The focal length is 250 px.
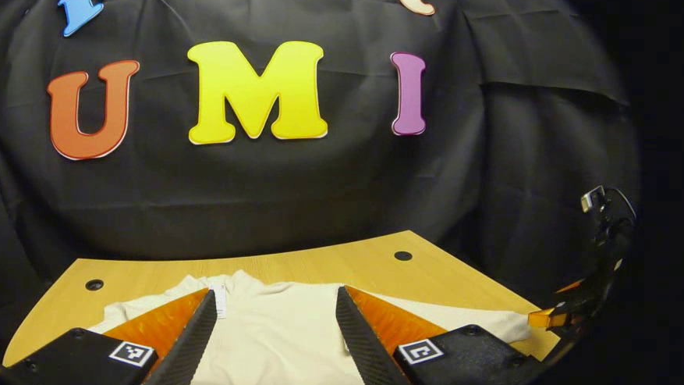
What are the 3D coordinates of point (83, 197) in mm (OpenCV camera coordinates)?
(-684, 22, 402)

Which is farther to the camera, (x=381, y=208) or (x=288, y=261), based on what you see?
(x=381, y=208)

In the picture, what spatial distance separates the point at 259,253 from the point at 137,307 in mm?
403

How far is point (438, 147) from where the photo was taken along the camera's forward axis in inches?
33.15

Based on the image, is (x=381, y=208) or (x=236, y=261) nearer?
(x=236, y=261)

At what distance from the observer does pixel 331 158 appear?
2.260 ft

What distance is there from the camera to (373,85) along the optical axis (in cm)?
67.7

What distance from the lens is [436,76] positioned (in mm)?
751

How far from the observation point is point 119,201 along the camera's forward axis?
0.465 metres

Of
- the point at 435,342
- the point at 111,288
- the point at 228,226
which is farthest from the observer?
the point at 228,226

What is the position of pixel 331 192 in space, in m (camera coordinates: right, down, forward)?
(-0.031, 0.000, 0.727)

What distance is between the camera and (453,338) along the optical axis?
0.077m

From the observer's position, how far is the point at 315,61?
0.597m

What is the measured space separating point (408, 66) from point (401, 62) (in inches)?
1.19

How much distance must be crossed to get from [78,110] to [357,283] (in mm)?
907

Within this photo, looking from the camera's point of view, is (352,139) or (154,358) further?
(352,139)

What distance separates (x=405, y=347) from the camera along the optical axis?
0.075m

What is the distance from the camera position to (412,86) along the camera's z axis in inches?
28.45

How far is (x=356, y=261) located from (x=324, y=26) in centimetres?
76.4

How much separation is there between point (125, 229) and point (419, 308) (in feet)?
2.560

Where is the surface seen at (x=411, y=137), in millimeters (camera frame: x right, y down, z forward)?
(237, -202, 791)

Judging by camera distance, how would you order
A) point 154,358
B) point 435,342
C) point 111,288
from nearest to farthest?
1. point 154,358
2. point 435,342
3. point 111,288

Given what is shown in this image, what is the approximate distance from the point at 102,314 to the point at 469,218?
126.1 centimetres
